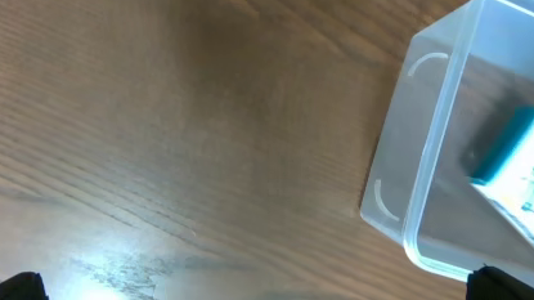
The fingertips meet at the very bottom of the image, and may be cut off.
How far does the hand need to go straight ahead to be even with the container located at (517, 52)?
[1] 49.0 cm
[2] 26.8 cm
2
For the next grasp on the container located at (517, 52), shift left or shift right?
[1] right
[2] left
1
